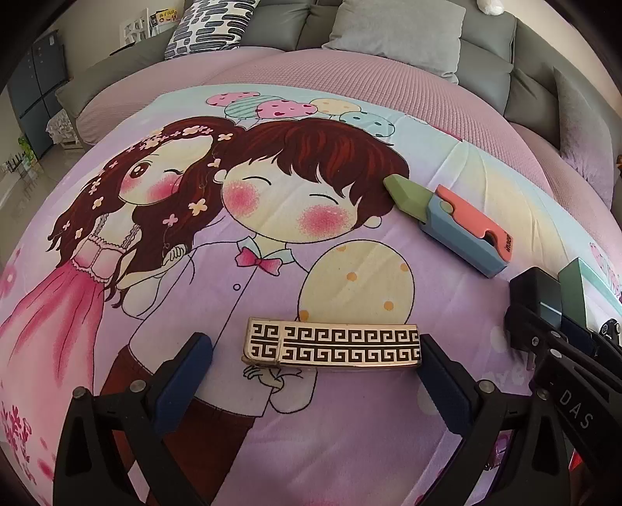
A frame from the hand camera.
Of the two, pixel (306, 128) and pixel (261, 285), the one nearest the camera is pixel (261, 285).
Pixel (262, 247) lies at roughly 5 inches from the camera.
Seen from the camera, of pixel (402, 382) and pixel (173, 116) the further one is pixel (173, 116).
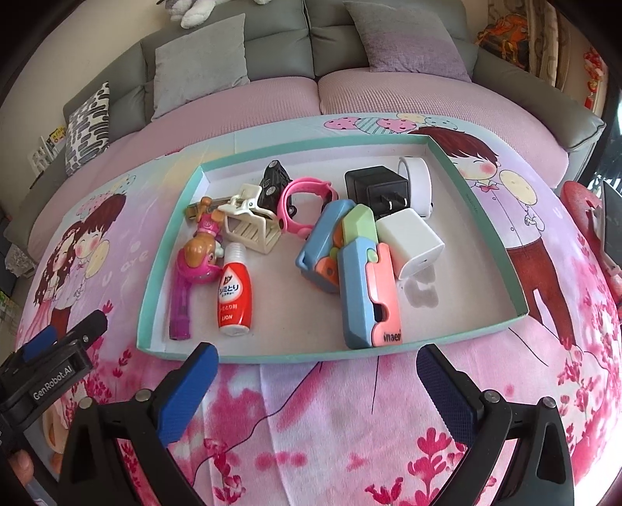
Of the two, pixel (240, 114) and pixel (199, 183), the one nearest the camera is pixel (199, 183).
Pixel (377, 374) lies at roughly 6 inches from the camera.
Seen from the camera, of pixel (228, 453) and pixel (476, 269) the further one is pixel (476, 269).
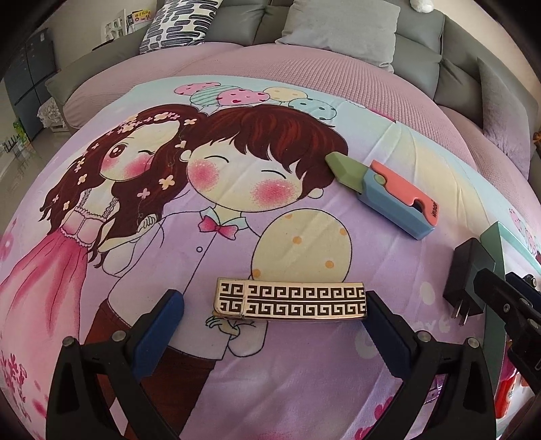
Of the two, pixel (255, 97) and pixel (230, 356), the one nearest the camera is pixel (230, 356).
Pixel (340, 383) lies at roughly 3 inches from the camera.
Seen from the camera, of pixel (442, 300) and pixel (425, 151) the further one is pixel (425, 151).
